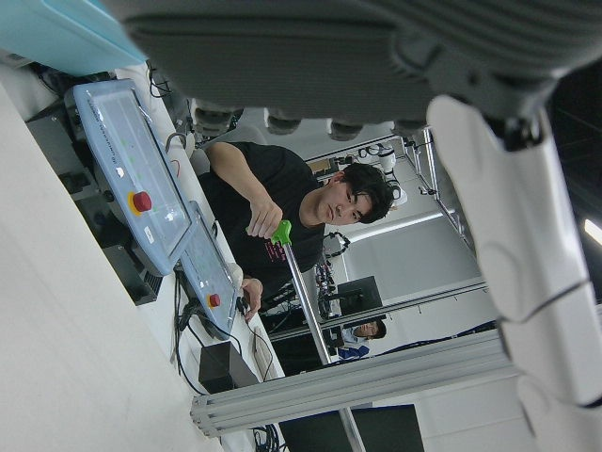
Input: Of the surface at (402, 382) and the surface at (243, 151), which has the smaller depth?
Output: The surface at (402, 382).
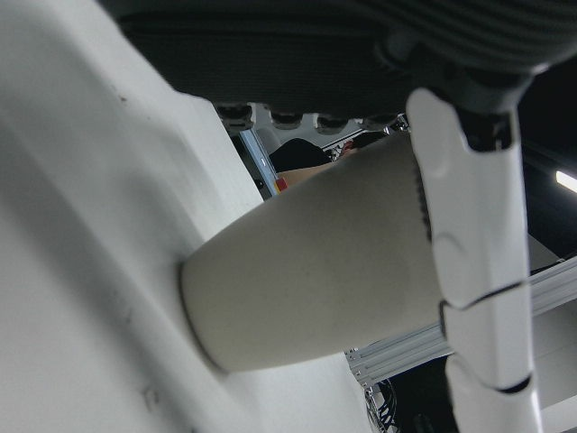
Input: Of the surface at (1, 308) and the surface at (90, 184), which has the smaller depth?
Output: The surface at (1, 308).
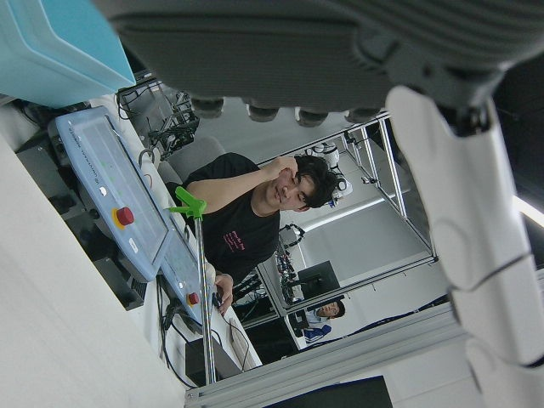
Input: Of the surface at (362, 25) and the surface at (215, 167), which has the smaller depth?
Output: The surface at (362, 25).
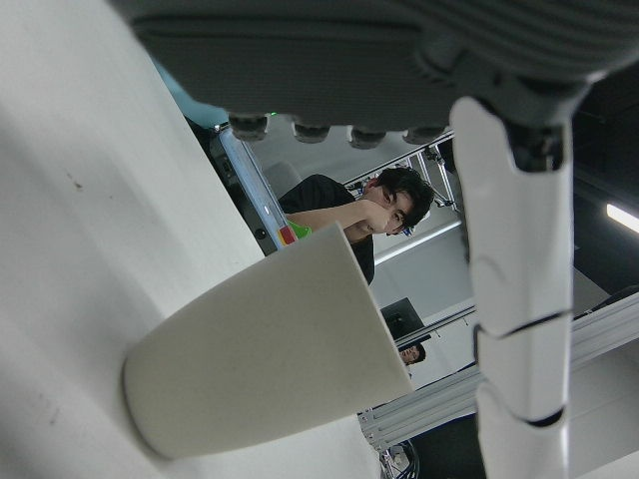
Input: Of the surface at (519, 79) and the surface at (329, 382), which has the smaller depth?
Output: The surface at (519, 79).
